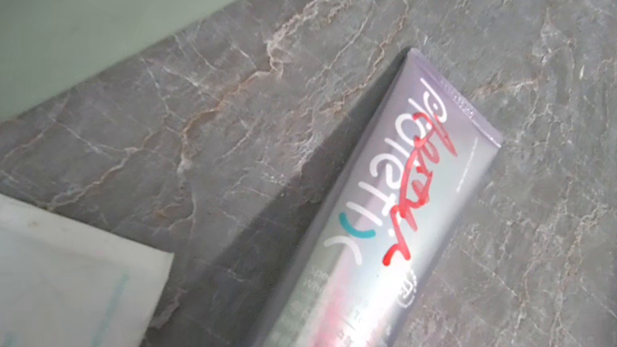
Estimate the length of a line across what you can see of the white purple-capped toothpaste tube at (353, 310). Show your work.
Actual size ~ 3.6 cm
Edges: (285, 275), (396, 333)
Size in the image = sqrt((396 - 285)**2 + (333 - 275)**2) = 125 px
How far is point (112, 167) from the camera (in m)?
0.12
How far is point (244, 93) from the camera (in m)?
0.14
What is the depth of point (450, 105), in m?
0.16
